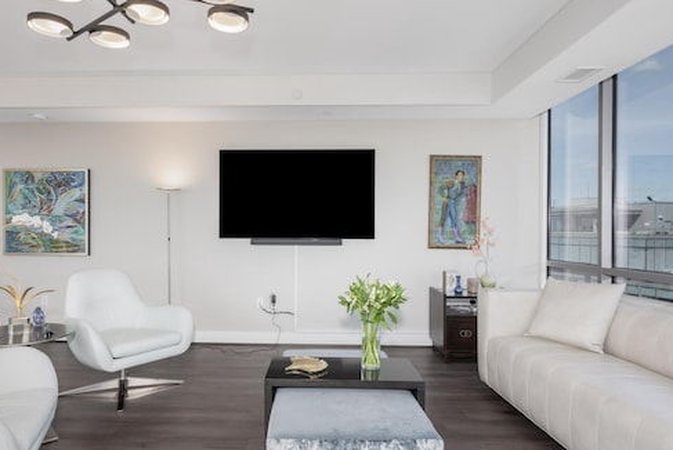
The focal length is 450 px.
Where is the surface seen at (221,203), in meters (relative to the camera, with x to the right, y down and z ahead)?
(-1.18, -0.22, 4.55)

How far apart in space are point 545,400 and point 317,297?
104 inches

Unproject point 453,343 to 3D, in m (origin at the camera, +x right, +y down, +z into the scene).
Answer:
(1.08, 1.10, 4.25)

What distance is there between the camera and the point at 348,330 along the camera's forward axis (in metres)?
4.78

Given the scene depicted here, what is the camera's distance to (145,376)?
3550 millimetres

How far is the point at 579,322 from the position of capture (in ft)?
9.72

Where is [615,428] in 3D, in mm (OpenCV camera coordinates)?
(1183, 871, 1990)

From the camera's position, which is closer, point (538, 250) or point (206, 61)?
point (206, 61)

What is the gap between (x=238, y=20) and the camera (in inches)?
88.3

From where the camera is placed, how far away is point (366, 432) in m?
1.76

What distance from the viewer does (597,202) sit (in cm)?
420

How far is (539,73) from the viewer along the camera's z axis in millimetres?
3545

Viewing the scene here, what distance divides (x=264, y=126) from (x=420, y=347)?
9.37 feet

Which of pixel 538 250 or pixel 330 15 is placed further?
pixel 538 250

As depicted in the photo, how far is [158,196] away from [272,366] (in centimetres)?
293

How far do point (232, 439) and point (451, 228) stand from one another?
3179 mm

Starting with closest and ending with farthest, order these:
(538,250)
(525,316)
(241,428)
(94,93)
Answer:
(241,428) < (525,316) < (94,93) < (538,250)

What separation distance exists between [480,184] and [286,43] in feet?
8.29

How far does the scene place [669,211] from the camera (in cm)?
344

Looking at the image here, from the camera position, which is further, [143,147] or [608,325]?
[143,147]

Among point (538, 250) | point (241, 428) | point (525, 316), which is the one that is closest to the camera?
point (241, 428)

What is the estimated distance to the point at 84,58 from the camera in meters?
3.66

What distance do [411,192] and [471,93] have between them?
1.14 meters
